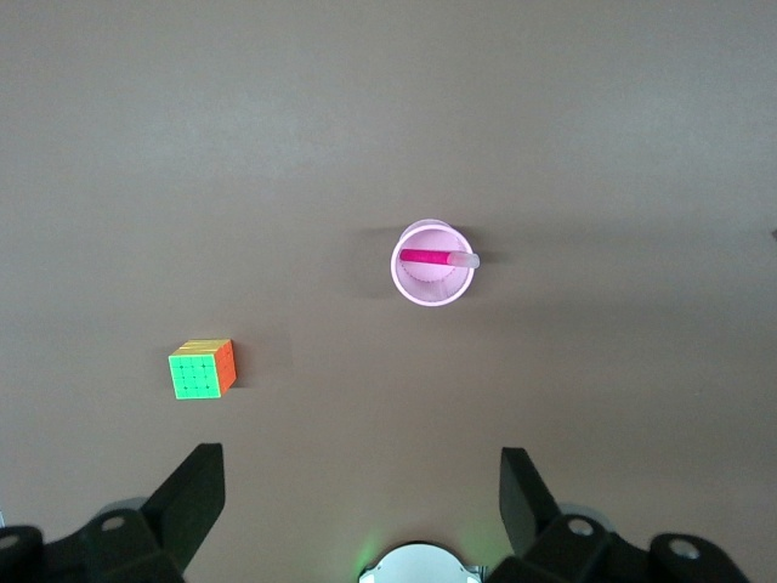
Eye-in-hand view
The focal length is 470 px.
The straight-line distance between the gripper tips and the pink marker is 40.8 cm.
